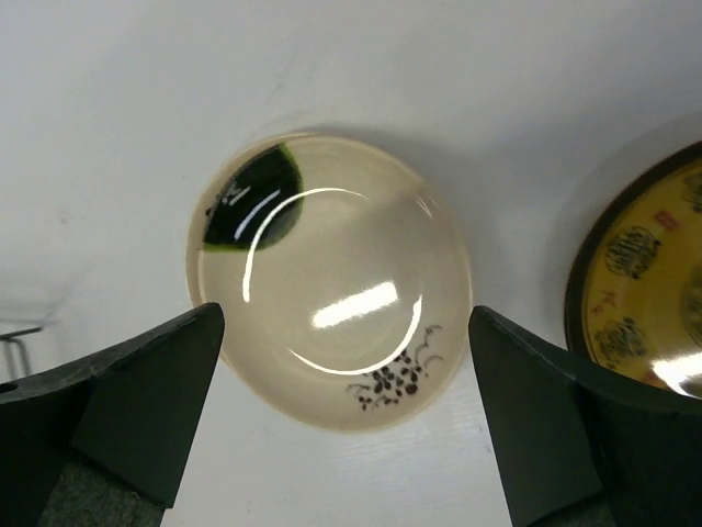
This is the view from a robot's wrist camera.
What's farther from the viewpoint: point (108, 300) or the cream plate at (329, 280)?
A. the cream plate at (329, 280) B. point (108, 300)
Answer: B
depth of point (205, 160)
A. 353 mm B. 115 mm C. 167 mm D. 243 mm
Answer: D
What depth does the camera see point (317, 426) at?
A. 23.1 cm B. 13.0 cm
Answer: A
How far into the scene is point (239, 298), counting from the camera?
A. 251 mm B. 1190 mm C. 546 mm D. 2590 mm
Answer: A
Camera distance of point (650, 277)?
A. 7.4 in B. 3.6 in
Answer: A
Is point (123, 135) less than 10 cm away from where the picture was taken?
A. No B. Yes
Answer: A
